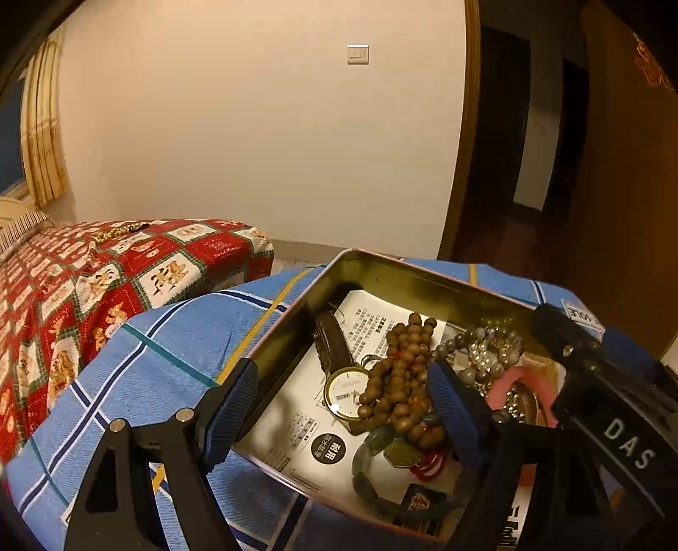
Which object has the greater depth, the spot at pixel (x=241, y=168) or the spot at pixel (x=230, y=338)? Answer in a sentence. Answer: Between the spot at pixel (x=241, y=168) and the spot at pixel (x=230, y=338), the greater distance from the camera belongs to the spot at pixel (x=241, y=168).
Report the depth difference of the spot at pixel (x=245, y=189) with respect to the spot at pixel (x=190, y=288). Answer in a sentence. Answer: From the viewpoint, the spot at pixel (x=245, y=189) is farther than the spot at pixel (x=190, y=288) by approximately 95.5 cm.
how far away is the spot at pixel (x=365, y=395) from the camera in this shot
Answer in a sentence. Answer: The depth at the spot at pixel (x=365, y=395) is 12.6 cm.
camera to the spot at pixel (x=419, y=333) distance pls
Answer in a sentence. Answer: Measured from the camera, the spot at pixel (x=419, y=333) is 15.3 cm away.
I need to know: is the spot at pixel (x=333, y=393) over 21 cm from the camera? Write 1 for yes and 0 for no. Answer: 0
